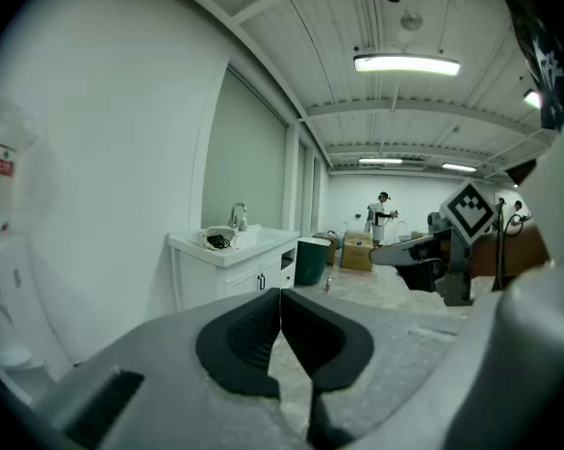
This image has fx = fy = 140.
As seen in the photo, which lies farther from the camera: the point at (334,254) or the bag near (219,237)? the point at (334,254)
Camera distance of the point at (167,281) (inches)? about 30.6 in
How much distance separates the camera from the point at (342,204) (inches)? about 197.2 in
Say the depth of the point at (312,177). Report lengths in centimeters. about 338.8 cm
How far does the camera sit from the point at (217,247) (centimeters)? about 73.0 cm
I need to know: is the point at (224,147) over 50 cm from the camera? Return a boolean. true
